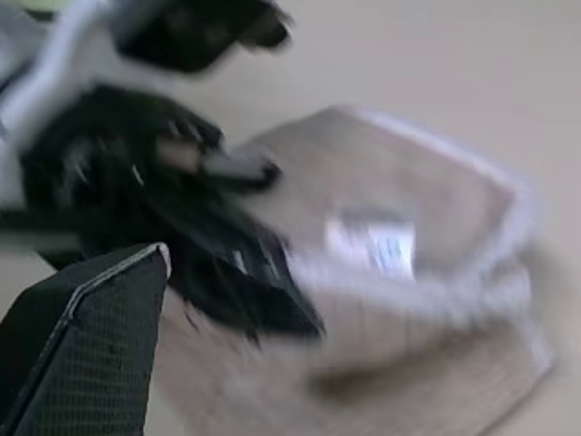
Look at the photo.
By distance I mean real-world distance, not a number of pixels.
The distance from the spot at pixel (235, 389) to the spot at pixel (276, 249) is 90 mm.
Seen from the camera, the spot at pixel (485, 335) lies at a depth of 274 mm.
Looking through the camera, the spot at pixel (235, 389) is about 262 mm away.
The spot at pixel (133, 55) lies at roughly 218 mm from the camera.
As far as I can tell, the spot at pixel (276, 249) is 191 mm from the camera.
